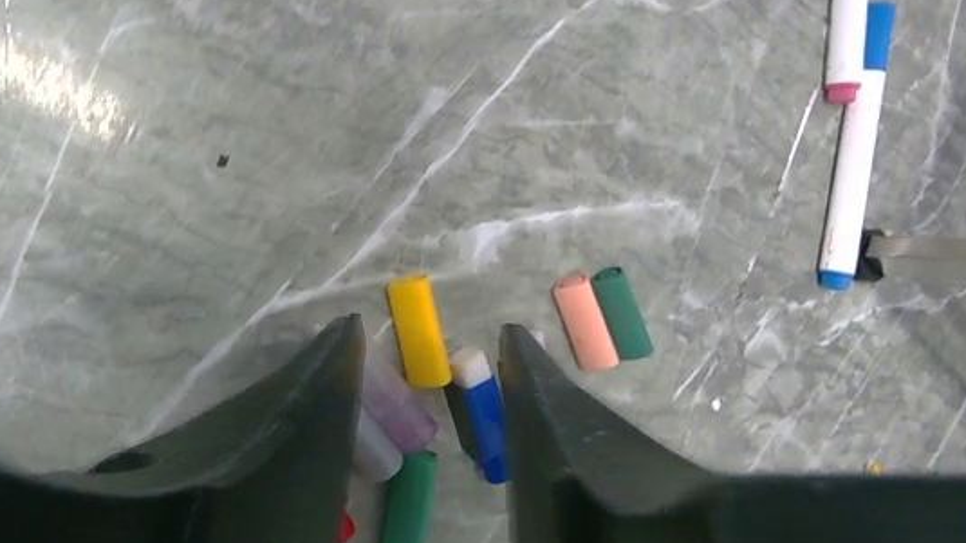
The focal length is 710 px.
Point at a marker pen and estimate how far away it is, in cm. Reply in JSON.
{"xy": [862, 118], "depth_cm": 28.8}
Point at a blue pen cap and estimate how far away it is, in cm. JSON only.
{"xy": [882, 13], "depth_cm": 29.0}
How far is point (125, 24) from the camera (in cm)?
16.2
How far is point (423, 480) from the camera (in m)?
0.20
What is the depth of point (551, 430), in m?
0.09
